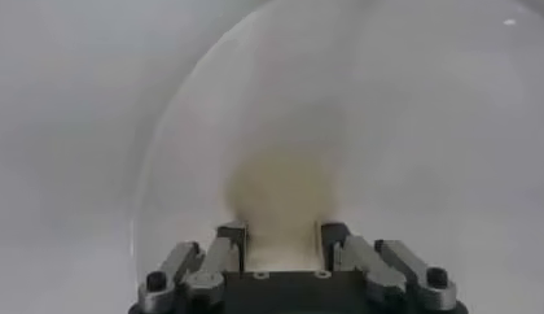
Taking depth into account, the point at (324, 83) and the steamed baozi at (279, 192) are 7 centimeters apart.
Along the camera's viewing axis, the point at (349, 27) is 25 centimeters out.
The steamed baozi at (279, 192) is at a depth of 26 centimeters.
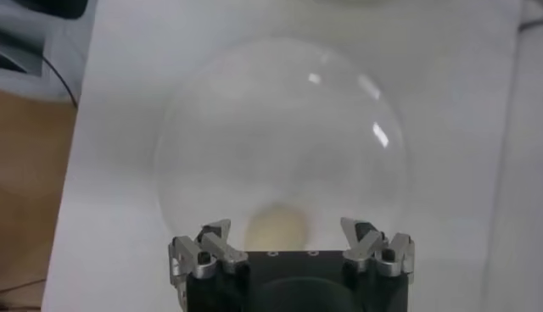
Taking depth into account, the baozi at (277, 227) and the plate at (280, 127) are 13 centimeters apart.
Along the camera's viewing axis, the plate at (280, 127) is 35 centimeters out.
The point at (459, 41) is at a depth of 41 centimeters.
